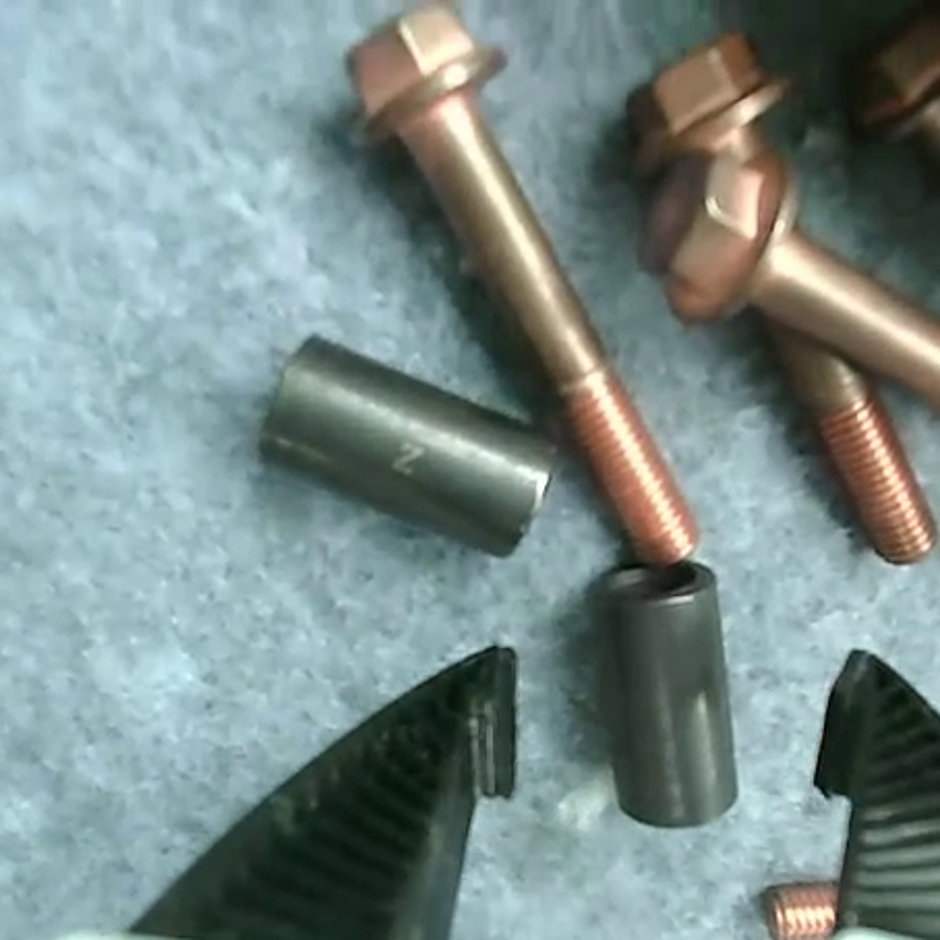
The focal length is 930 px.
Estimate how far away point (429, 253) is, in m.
0.122
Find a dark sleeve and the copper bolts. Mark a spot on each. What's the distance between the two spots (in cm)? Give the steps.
Dark sleeve: at (667, 663), depth ≈ 12.2 cm
Copper bolts: at (520, 272), depth ≈ 11.4 cm
Offset across the image ≈ 5.3 cm
Depth offset = 12.2 - 11.4 = 0.8 cm
Distance = √(offset across the image² + depth offset²) = √(5.3² + 0.8²) = 5.4 cm
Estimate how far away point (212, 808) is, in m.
0.137
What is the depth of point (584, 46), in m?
0.118
